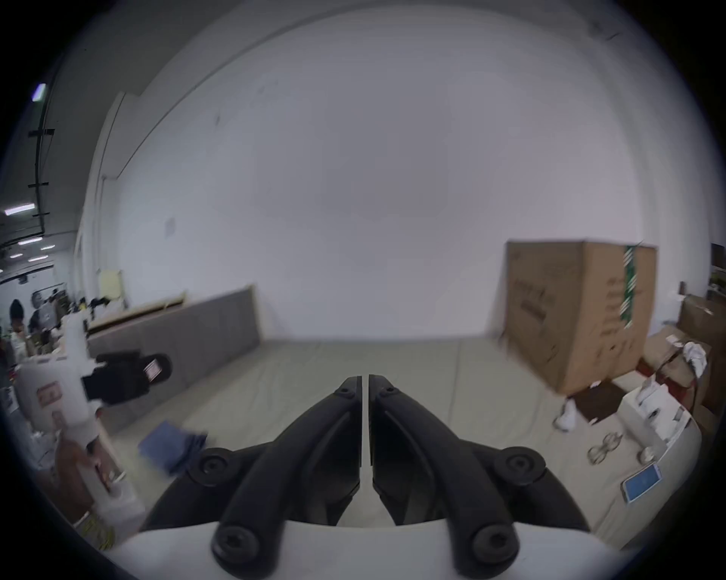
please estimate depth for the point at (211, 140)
The point at (211, 140) sits about 1226 millimetres away.
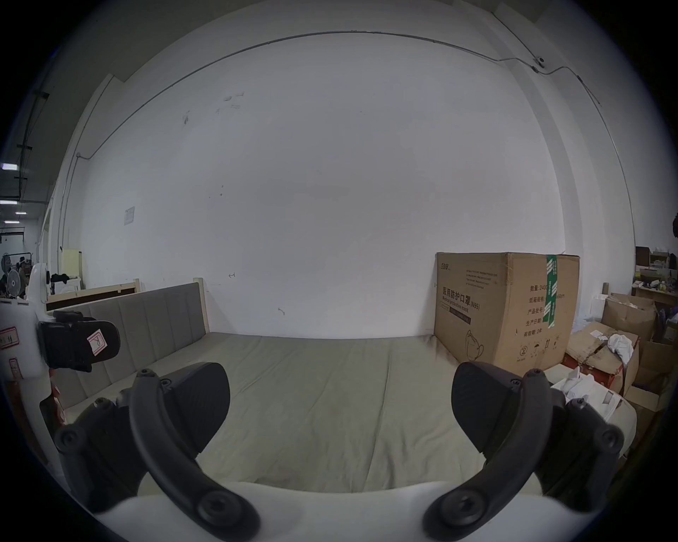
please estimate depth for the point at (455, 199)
The point at (455, 199) sits about 1054 millimetres away.
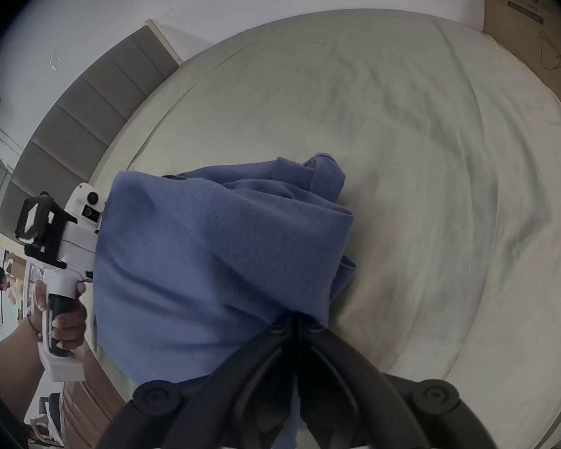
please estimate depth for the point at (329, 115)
The point at (329, 115) sits about 153 millimetres away.
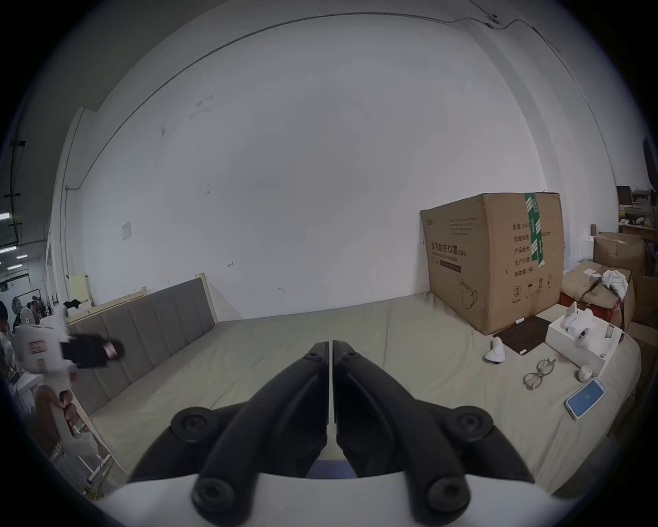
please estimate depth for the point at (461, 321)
The point at (461, 321) sits about 673 millimetres away.
